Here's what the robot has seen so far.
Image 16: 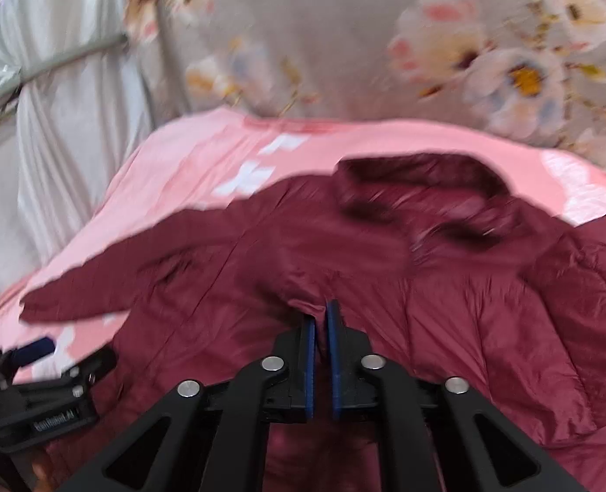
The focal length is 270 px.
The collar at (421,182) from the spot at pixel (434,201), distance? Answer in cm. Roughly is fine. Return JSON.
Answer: {"answer_cm": 5}
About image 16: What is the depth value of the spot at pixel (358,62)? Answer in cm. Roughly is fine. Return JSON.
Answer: {"answer_cm": 42}
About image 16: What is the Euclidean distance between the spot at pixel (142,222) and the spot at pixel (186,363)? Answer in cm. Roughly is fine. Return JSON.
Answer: {"answer_cm": 37}
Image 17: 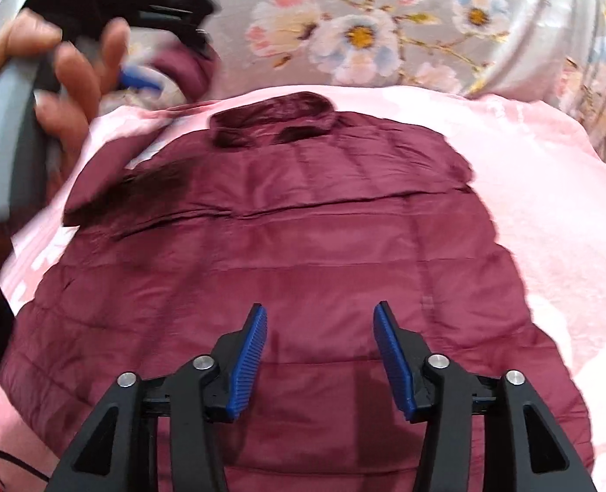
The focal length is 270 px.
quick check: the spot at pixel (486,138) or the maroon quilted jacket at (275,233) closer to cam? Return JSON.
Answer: {"answer": "maroon quilted jacket at (275,233)"}
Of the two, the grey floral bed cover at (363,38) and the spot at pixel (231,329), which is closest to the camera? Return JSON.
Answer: {"answer": "spot at pixel (231,329)"}
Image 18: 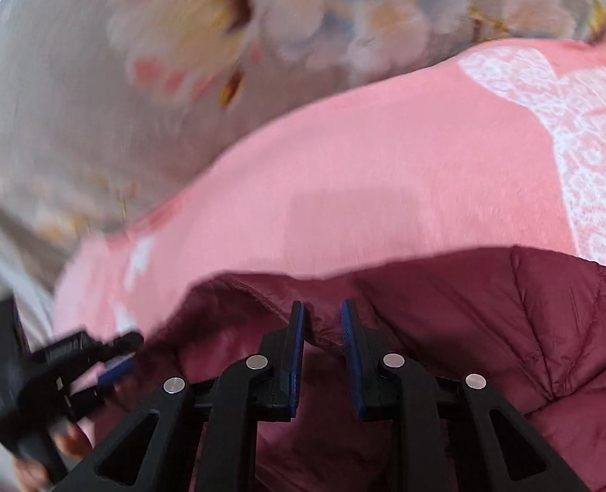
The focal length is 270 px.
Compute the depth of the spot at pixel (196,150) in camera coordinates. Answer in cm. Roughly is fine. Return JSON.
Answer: {"answer_cm": 33}
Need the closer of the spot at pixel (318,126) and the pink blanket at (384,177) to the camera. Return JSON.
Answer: {"answer": "pink blanket at (384,177)"}
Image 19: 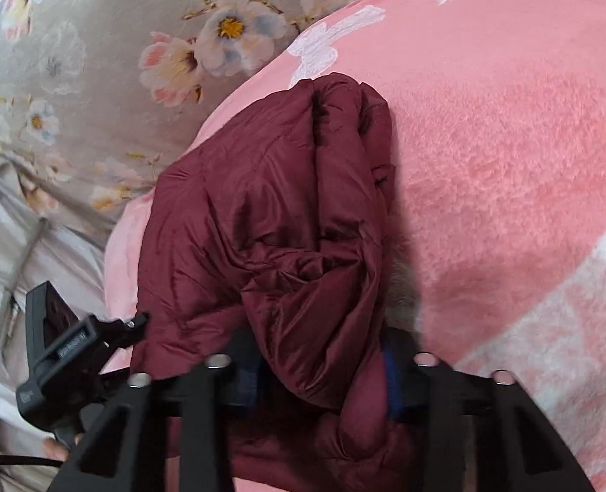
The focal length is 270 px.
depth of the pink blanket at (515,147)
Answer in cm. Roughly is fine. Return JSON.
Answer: {"answer_cm": 10}
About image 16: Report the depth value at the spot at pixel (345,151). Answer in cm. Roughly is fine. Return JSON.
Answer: {"answer_cm": 46}
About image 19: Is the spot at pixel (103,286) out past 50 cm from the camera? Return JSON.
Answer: {"answer": true}
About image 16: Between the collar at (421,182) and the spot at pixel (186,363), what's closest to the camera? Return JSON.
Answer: {"answer": "spot at pixel (186,363)"}
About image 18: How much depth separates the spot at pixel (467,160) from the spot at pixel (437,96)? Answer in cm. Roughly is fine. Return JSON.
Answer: {"answer_cm": 5}
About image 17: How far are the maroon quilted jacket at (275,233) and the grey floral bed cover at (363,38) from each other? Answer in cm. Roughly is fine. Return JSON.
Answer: {"answer_cm": 56}
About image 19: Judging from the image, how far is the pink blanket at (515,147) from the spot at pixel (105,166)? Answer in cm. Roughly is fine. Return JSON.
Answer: {"answer_cm": 98}
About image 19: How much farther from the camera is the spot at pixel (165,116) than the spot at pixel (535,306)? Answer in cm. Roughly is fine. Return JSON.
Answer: {"answer_cm": 53}
